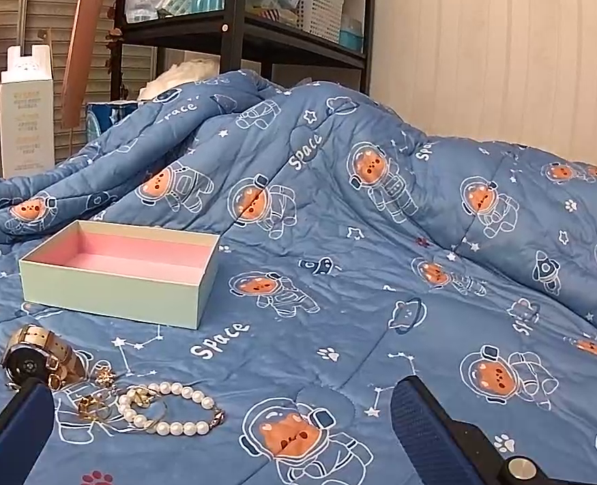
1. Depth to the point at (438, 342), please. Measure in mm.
Around 428 millimetres.
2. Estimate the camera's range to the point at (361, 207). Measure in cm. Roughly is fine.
66 centimetres or so.
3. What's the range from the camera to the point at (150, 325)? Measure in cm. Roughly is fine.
I'd estimate 39 centimetres.
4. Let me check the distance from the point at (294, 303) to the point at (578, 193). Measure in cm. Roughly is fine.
It comes to 53 centimetres.
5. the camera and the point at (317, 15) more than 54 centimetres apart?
yes
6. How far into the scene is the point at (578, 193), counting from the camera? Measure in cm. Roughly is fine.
I'd say 60 centimetres.
